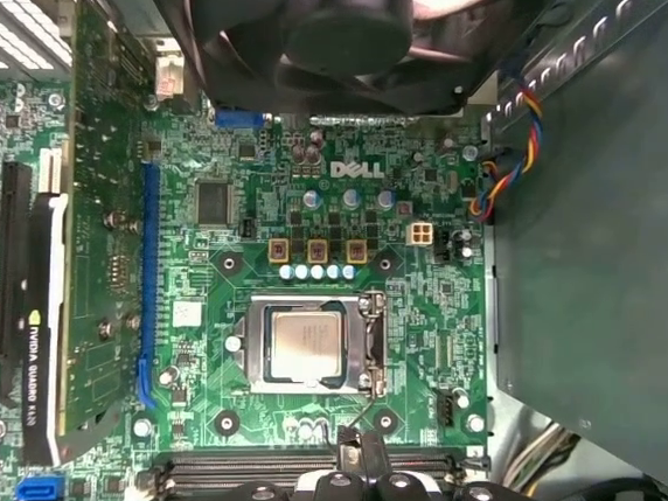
Input: Of the two, the green motherboard at (x=190, y=317) and the black fan at (x=342, y=23), which one is farther back?
1. the black fan 2. the green motherboard
Output: 2
Input: What's the 3D distance the green motherboard at (x=190, y=317) to the black fan at (x=342, y=23)?
1. 151 mm 2. 82 mm
Output: 1
Input: Which is further off, the graphics card at (x=37, y=304) or the cpu at (x=307, y=346)?
1. the graphics card 2. the cpu
Output: 2
Input: Depth check: which is nearer the camera, the point at (x=53, y=22) or the point at (x=266, y=356)?
1. the point at (x=53, y=22) 2. the point at (x=266, y=356)
Output: 1
